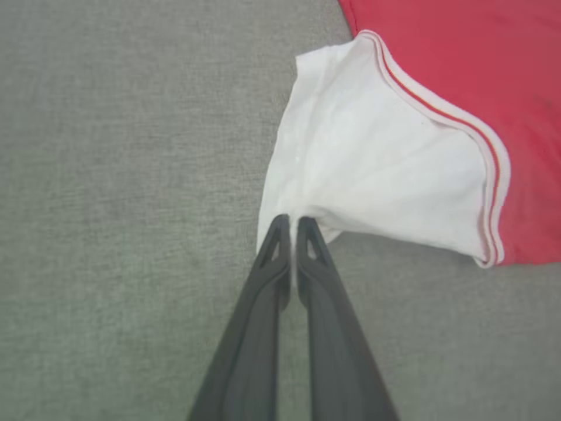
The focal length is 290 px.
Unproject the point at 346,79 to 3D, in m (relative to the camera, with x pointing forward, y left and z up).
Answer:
(0.156, -0.037, 0.074)

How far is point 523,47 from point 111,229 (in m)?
0.312

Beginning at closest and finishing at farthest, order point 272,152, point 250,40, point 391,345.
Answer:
point 391,345 → point 272,152 → point 250,40

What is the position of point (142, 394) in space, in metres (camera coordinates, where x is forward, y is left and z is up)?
(0.119, 0.055, -0.074)

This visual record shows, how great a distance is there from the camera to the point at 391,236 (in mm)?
133

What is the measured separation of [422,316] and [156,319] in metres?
0.122

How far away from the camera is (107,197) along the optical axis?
0.143m

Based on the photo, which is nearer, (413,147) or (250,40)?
(413,147)

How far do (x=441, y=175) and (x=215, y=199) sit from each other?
0.112 metres

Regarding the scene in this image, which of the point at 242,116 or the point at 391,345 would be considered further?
the point at 242,116

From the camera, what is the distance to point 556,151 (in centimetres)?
15.7

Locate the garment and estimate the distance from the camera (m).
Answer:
[378, 158], 0.135 m

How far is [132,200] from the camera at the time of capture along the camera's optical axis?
0.143 m

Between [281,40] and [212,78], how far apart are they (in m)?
0.057

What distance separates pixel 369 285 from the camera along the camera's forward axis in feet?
0.446

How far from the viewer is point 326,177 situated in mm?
130

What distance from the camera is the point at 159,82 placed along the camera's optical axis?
168 mm

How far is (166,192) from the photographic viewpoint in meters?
0.144
